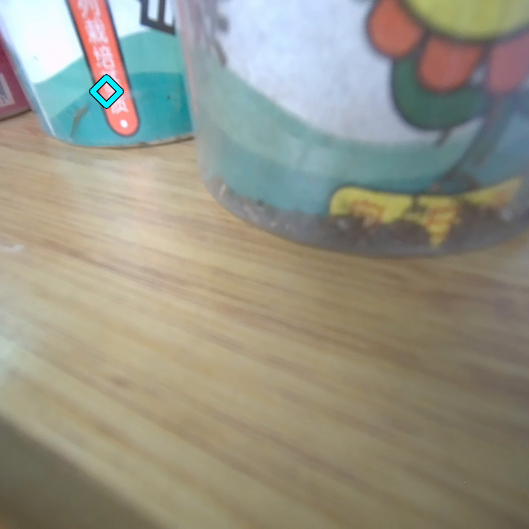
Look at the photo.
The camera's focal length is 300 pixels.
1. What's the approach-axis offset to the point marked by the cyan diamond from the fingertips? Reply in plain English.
Approx. 3.1 cm.
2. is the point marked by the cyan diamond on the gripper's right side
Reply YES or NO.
NO.
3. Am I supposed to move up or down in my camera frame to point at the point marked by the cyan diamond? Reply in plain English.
Go up to aim at the point marked by the cyan diamond.
